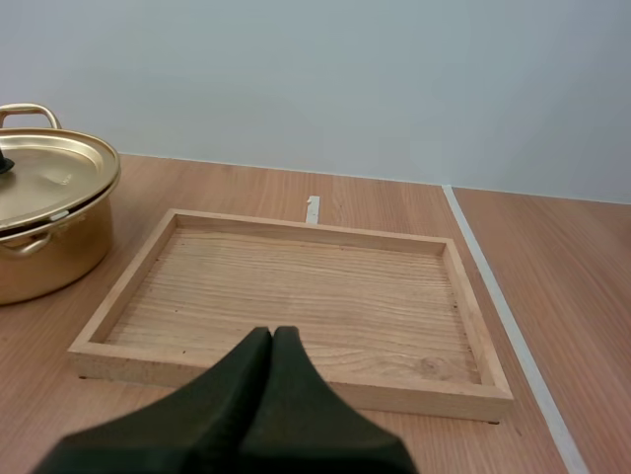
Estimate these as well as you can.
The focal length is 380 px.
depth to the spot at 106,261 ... 31.9 centimetres
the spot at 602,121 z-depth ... 42.5 centimetres
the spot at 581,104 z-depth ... 41.5 centimetres
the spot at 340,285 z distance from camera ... 30.6 centimetres
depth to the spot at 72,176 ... 29.0 centimetres
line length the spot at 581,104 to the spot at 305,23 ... 31.1 centimetres
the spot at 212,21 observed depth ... 38.4 centimetres
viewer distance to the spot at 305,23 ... 38.1 centimetres
